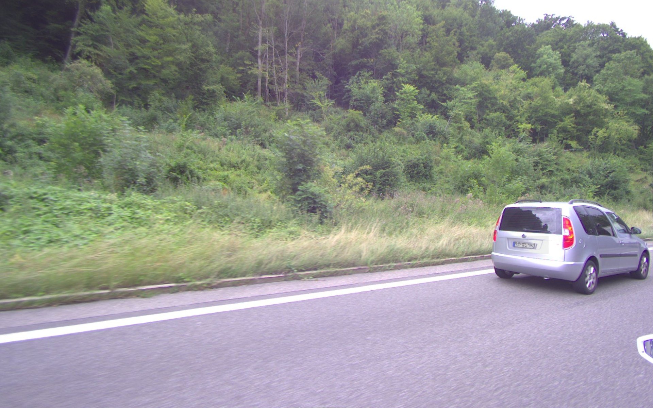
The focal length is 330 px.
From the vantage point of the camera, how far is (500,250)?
5.47 metres

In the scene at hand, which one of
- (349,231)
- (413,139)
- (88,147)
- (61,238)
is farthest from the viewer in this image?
(413,139)

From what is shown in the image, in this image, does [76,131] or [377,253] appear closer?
[377,253]

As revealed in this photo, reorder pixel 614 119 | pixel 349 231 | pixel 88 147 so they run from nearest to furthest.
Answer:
pixel 349 231 → pixel 88 147 → pixel 614 119

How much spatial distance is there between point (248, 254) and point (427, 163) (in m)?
35.6

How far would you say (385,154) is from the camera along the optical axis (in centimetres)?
3023

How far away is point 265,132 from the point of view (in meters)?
36.4

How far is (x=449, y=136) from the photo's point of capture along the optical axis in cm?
4655

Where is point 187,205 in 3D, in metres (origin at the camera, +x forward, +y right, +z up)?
(10.22, -4.31, 0.03)

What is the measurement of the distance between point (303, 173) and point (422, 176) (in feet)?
95.9

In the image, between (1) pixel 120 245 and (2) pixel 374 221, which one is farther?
(2) pixel 374 221

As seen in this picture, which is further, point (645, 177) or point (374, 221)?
point (645, 177)

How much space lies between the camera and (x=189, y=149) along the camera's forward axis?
24146mm

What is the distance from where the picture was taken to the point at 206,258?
639cm

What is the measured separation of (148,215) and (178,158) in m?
12.9

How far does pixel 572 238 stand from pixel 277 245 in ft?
18.1

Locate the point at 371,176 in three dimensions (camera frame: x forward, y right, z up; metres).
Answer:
(27.61, 3.50, 2.41)

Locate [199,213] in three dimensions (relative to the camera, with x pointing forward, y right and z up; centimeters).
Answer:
(1002, -388, -21)

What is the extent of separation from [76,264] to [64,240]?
1.35m

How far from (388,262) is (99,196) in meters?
8.26

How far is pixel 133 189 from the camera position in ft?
33.1

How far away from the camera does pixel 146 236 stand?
23.5 ft

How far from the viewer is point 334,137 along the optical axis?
4454 cm
